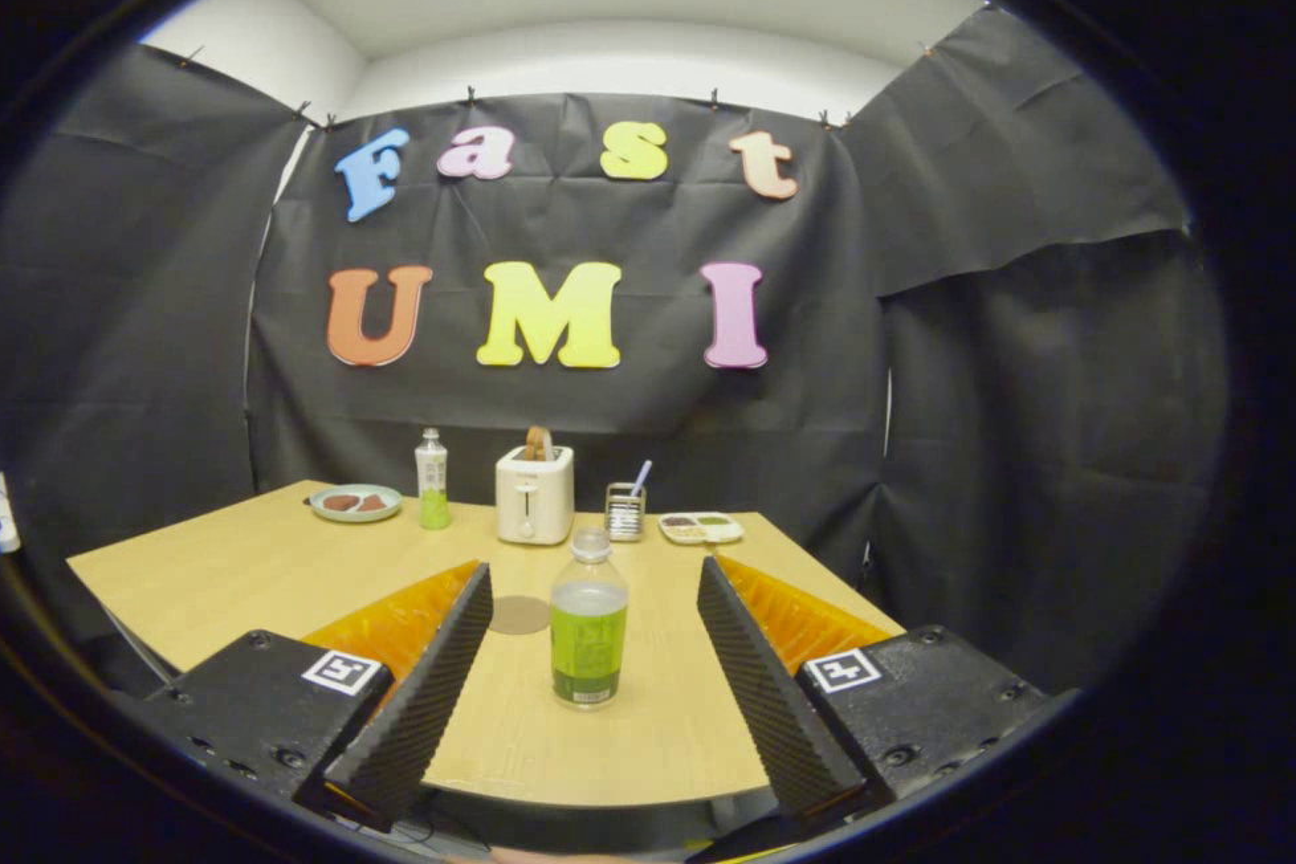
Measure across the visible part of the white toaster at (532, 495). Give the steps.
Real size ≈ 13.1 cm
Edges: (496, 495), (573, 495)
Apparent size = 573 - 496 = 77 px
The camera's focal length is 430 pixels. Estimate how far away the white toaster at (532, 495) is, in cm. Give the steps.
Depth = focal length · real size / apparent size = 430 · 13.1 / 77 = 73.2 cm
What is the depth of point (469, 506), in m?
0.899
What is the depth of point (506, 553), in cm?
64.9
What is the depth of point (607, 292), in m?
1.020
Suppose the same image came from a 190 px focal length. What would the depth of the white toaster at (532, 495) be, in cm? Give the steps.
Depth = focal length · real size / apparent size = 190 · 13.1 / 77 = 32.3 cm
